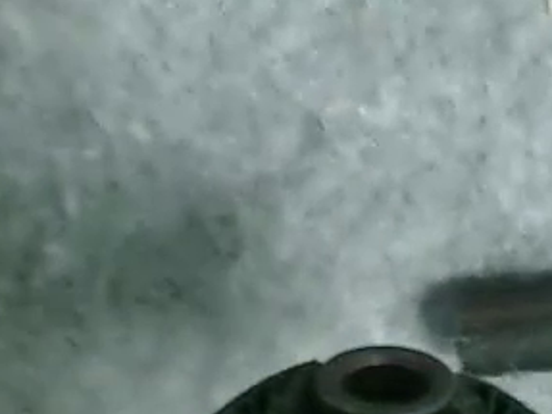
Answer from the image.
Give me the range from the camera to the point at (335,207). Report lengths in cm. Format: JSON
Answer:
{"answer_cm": 18.1}
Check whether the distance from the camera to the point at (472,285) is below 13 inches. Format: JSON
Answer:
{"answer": true}
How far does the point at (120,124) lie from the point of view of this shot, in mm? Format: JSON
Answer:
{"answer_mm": 190}
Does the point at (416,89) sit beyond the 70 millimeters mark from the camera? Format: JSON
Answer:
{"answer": true}
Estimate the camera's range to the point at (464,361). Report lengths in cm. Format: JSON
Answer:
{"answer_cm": 16.9}
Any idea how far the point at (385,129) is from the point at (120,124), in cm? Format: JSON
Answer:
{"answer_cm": 5.6}
